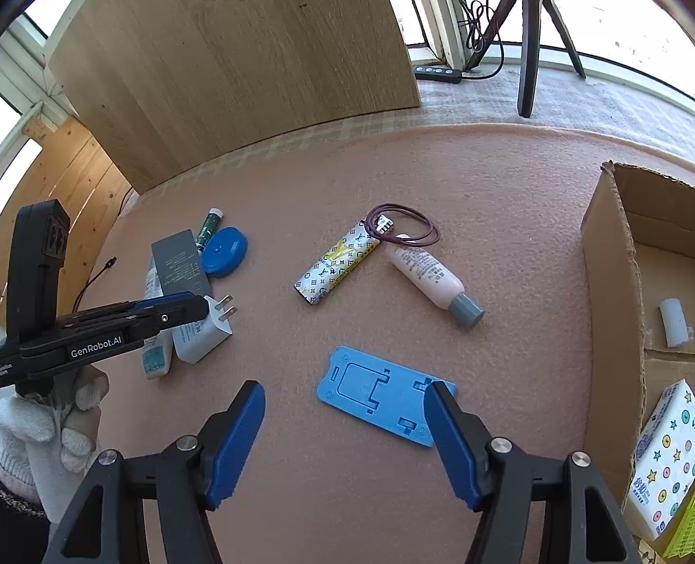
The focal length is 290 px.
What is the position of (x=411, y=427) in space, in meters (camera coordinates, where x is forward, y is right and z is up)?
(0.139, 0.035, -0.077)

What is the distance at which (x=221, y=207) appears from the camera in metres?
0.312

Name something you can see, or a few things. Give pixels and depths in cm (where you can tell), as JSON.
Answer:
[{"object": "flat blue phone stand", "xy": [380, 393], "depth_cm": 15.5}, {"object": "open cardboard box", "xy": [607, 284]}, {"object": "pink bottle", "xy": [430, 276], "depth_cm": 16.2}, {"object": "hair tie", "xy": [405, 225]}, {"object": "patterned lighter", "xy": [336, 262], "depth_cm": 20.0}]

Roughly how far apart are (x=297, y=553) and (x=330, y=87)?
16.66 inches

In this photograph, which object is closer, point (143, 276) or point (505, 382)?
point (505, 382)

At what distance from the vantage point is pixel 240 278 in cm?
24.3

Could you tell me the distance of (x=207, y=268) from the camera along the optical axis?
24.9 centimetres

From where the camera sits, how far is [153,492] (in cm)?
5.2

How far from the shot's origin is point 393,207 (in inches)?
8.37

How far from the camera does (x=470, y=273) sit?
174mm

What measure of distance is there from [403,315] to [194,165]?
1.395ft

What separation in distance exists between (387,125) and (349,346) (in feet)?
0.764

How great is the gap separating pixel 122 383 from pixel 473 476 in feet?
1.173

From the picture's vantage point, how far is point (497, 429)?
127 mm

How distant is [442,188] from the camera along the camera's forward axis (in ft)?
0.696

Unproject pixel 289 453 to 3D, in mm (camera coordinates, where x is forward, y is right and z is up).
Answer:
(160, -37, -108)

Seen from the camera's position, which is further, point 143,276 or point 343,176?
point 143,276

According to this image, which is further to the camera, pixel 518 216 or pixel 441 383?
pixel 518 216
